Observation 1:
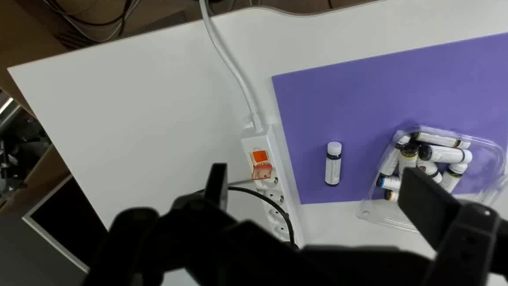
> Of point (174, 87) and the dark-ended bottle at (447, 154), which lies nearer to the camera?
the dark-ended bottle at (447, 154)
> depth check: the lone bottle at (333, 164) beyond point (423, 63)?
yes
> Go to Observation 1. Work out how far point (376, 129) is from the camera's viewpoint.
about 508 millimetres
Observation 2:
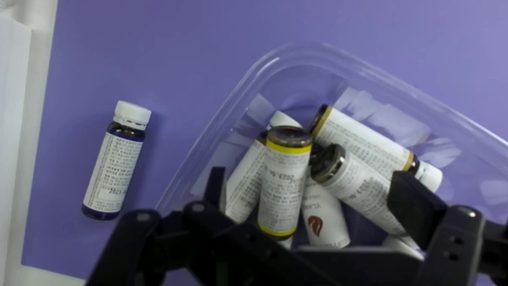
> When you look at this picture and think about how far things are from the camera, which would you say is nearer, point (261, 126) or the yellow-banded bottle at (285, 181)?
the yellow-banded bottle at (285, 181)
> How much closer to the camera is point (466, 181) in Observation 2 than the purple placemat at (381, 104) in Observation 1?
292 millimetres
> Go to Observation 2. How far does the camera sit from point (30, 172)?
about 233 millimetres
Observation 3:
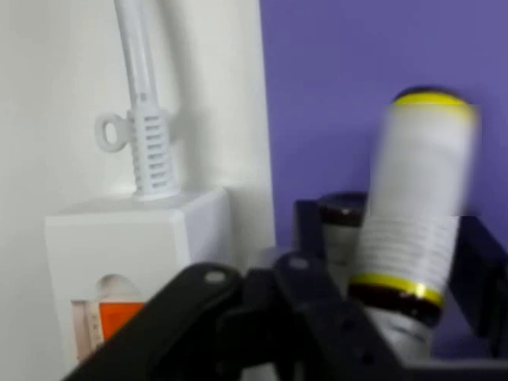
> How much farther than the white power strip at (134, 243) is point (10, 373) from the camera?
about 75 millimetres
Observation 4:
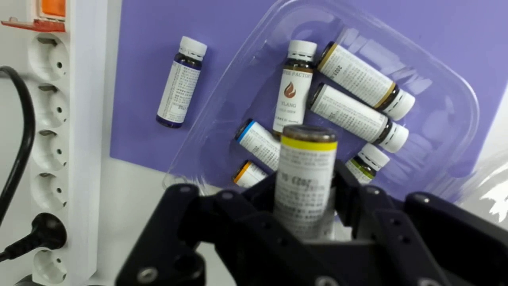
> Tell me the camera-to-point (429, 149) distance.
about 243 millimetres
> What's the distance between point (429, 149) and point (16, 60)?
about 410 millimetres
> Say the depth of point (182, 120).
about 266 millimetres
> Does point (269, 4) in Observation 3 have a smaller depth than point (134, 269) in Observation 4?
no
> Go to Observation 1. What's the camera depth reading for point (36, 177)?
about 1359 millimetres
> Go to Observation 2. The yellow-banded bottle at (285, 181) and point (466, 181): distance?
about 119 millimetres
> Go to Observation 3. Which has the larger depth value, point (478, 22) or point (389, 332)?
point (478, 22)
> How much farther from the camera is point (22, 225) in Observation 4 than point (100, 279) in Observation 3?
176 millimetres
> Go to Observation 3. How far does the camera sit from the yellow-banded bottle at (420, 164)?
about 151 millimetres
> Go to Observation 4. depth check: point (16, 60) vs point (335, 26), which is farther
point (16, 60)
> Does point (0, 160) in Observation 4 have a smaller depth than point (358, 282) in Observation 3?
no
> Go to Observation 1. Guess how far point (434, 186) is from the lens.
about 133 millimetres
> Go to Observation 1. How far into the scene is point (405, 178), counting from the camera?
about 156 millimetres
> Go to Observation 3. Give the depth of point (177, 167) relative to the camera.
about 200 millimetres
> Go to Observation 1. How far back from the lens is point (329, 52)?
about 462 millimetres
